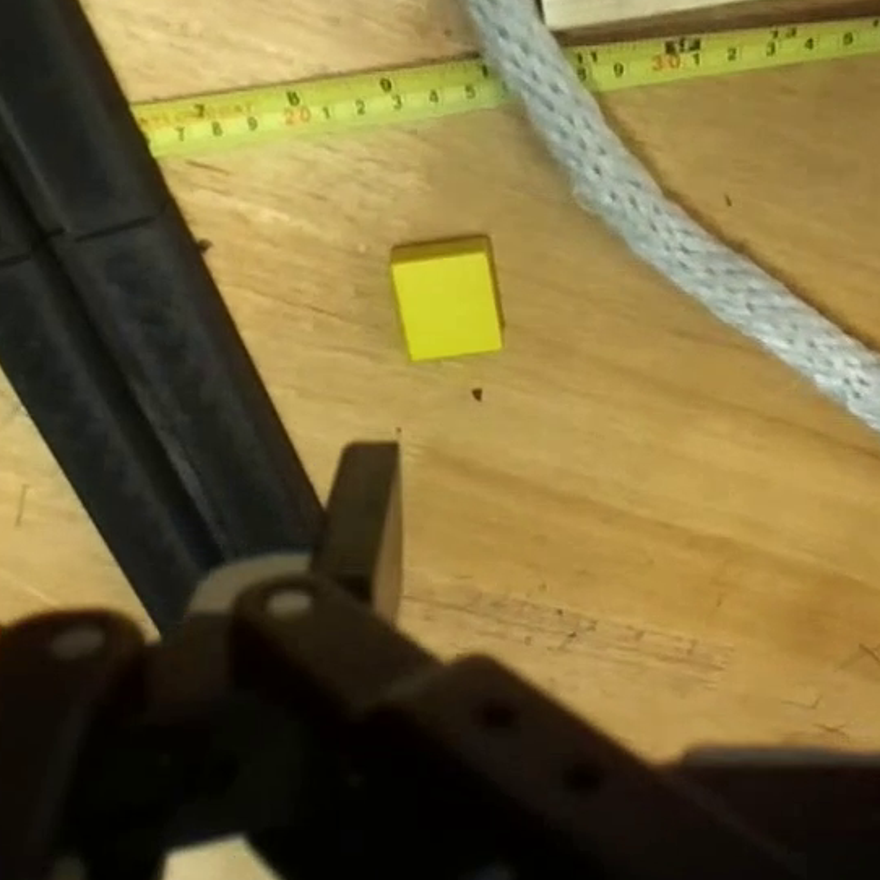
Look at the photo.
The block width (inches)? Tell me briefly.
The real width of the block is roughly 1.2 inches.

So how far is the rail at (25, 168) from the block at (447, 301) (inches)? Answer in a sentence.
The distance separating the rail and the block is roughly 4.6 inches.

